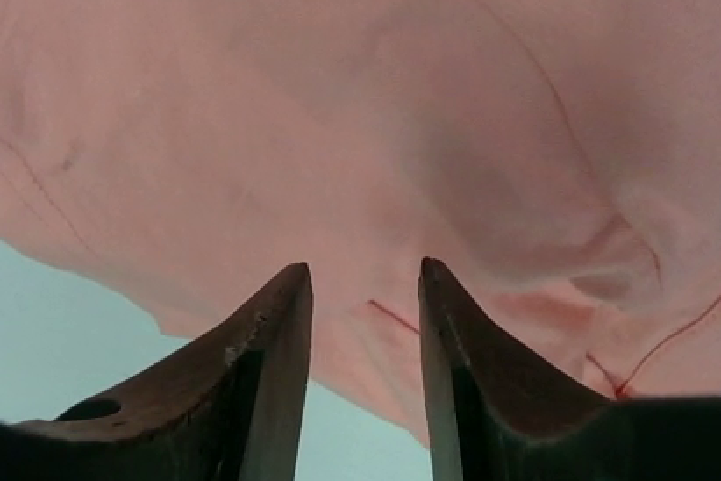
[request] left or right: gripper position relative to the pink cloth at (x=207, y=23) in the image?
[reply] right
[request] Is advancing the gripper 0.1 meters enough to take its fingertips past the pink cloth at (x=207, y=23)? Write 1 for yes and 0 for no.
[reply] 1
